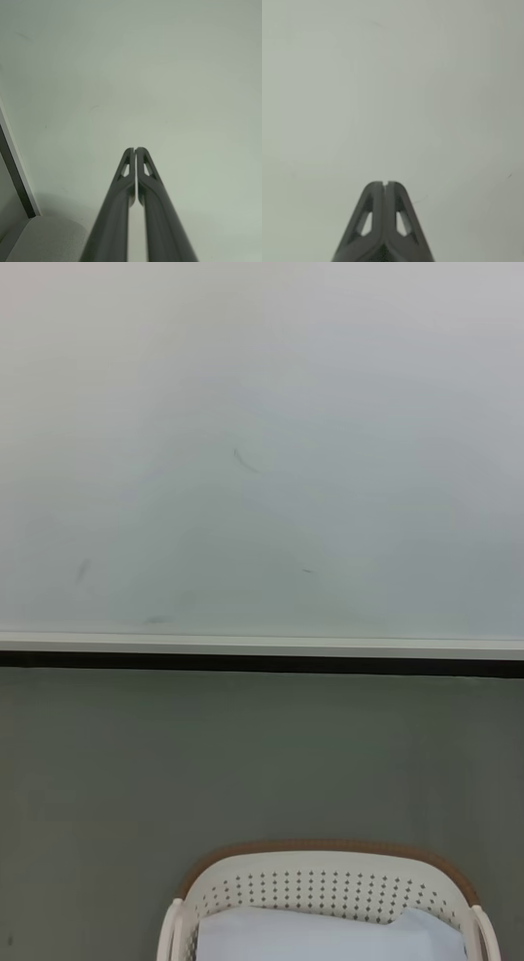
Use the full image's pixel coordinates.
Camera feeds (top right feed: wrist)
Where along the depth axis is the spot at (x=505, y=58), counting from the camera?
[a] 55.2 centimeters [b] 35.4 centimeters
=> a
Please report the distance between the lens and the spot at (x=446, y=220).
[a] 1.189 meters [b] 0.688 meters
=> b
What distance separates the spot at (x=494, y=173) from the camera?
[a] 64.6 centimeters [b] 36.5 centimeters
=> a
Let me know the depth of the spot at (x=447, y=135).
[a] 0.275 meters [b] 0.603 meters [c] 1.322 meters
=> b
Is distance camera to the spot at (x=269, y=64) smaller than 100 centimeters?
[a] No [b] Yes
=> b
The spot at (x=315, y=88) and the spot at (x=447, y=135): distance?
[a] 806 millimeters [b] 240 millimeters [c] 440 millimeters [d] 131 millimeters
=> b
